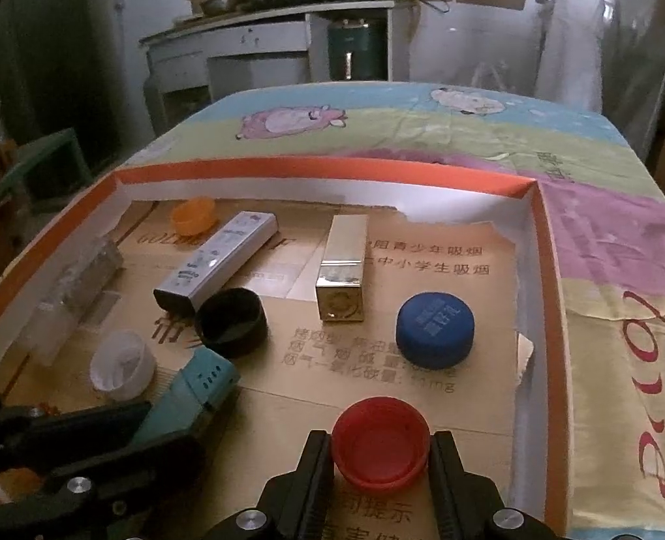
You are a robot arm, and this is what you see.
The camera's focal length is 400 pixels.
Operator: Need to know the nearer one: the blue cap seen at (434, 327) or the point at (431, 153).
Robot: The blue cap seen at (434, 327), I think.
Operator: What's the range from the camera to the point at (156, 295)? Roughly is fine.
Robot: Around 18 cm.
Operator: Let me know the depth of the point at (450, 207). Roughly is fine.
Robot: Estimated at 22 cm.
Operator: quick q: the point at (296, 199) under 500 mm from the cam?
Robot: yes
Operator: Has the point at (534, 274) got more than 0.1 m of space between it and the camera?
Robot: yes
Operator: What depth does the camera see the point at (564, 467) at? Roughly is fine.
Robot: I'd say 8 cm.
